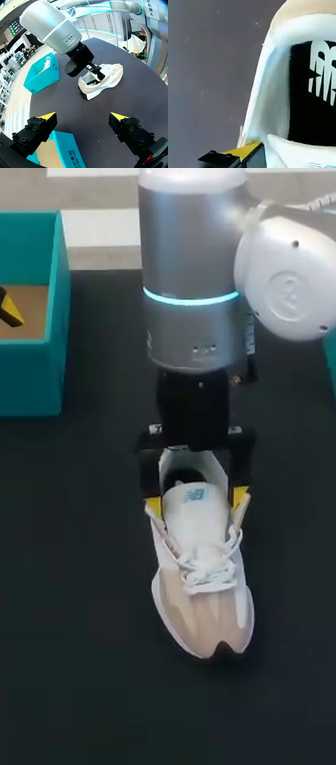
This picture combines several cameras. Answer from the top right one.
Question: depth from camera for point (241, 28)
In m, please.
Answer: 0.184m

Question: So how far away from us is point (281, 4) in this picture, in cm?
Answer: 15.6cm

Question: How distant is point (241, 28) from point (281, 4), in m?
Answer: 0.052m

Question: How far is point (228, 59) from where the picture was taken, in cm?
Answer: 20.4cm

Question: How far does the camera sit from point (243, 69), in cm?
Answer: 19.8cm

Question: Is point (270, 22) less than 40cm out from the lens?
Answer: yes

